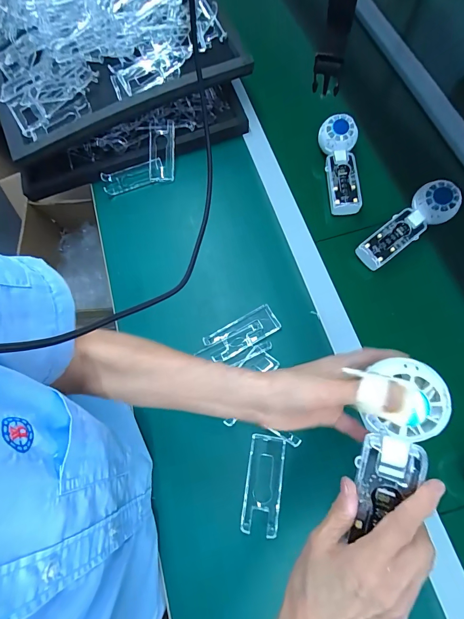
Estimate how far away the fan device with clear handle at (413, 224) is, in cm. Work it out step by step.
Endpoints: (366, 267), (455, 184)
Real size ≈ 18.2 cm
Apparent size = √((455 − 366)² + (267 − 184)²) = 122 px
Focal length ≈ 320 px
Depth = focal length × real size ÷ apparent size = 320 × 18.2 ÷ 122 = 47.7 cm
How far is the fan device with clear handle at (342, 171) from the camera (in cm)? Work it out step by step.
Endpoints: (336, 114), (342, 216)
Real size ≈ 16.6 cm
Apparent size = √((342 − 336)² + (216 − 114)²) = 102 px
Depth = focal length × real size ÷ apparent size = 320 × 16.6 ÷ 102 = 52.1 cm
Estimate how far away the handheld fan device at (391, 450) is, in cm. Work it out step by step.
Endpoints: (349, 368), (351, 543)
Real size ≈ 13.5 cm
Apparent size = √((351 − 349)² + (543 − 368)²) = 175 px
Depth = focal length × real size ÷ apparent size = 320 × 13.5 ÷ 175 = 24.7 cm
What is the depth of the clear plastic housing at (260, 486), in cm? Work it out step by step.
Endpoints: (262, 433), (249, 535)
Real size ≈ 12.8 cm
Apparent size = √((262 − 249)² + (535 − 433)²) = 103 px
Depth = focal length × real size ÷ apparent size = 320 × 12.8 ÷ 103 = 39.8 cm
